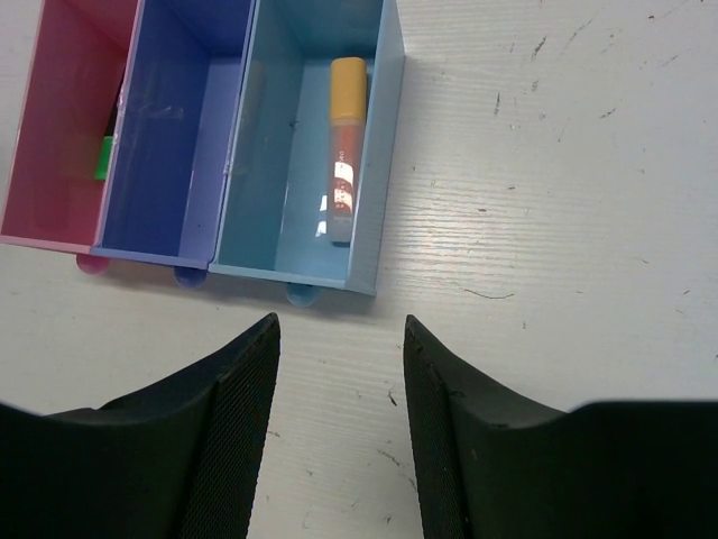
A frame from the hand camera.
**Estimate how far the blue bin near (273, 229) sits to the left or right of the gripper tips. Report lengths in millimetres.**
50 millimetres to the left

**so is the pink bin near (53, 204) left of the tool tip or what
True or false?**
true

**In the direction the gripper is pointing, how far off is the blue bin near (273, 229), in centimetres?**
about 12.1 centimetres

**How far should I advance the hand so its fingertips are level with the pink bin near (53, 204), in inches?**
about 5.5 inches

